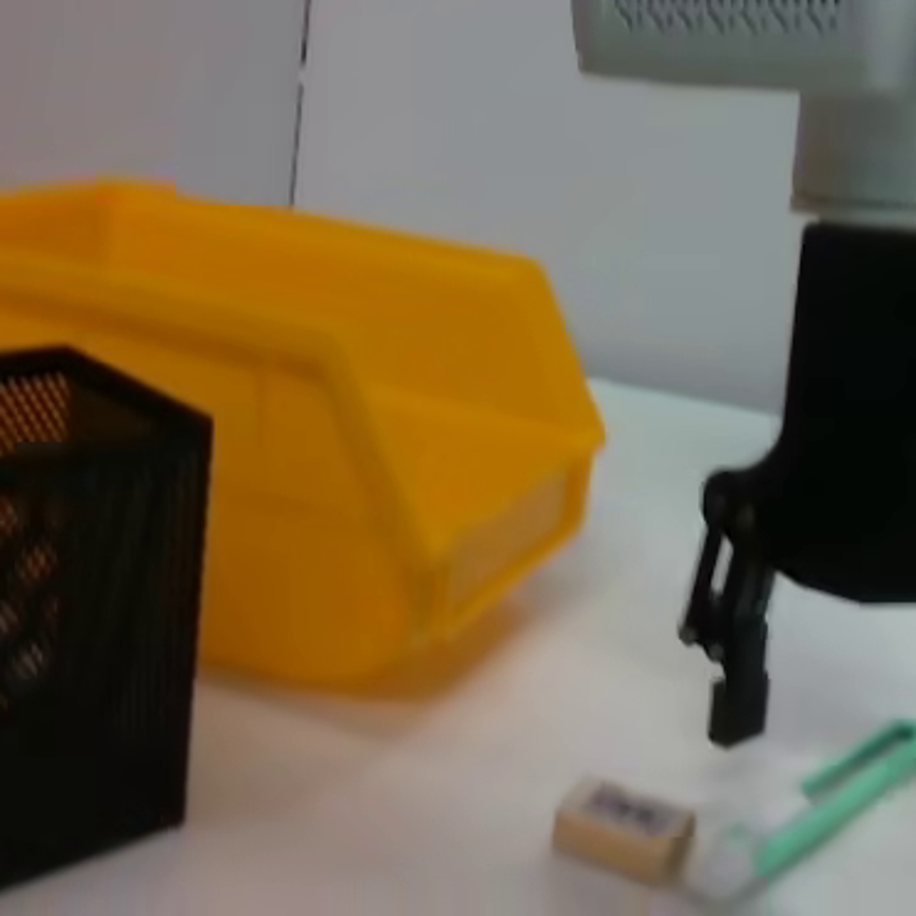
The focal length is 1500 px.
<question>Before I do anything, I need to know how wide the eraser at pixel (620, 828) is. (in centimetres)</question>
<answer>2.2 centimetres.</answer>
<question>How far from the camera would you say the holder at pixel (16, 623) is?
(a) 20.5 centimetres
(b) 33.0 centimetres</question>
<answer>(b) 33.0 centimetres</answer>
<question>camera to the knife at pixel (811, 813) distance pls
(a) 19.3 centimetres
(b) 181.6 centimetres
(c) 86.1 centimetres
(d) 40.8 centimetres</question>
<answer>(d) 40.8 centimetres</answer>
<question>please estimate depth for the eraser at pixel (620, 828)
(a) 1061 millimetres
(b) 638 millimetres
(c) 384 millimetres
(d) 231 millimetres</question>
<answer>(c) 384 millimetres</answer>
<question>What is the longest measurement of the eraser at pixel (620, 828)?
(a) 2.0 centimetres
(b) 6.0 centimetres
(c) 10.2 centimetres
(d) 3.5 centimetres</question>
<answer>(d) 3.5 centimetres</answer>
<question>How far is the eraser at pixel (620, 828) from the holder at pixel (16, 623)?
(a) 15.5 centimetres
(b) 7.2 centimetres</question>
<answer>(a) 15.5 centimetres</answer>
